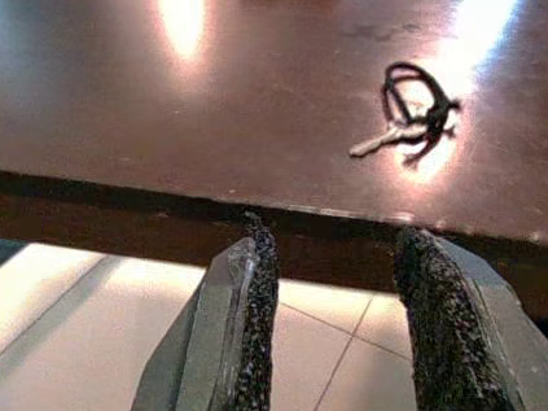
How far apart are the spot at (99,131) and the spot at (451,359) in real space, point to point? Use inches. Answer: 10.3 in.
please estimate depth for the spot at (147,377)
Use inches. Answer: 3.0 in.
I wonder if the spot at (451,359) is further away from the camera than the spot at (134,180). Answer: No.
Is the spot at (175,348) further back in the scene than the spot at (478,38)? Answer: No.
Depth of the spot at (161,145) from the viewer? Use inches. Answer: 11.4 in.
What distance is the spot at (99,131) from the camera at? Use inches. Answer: 11.8 in.
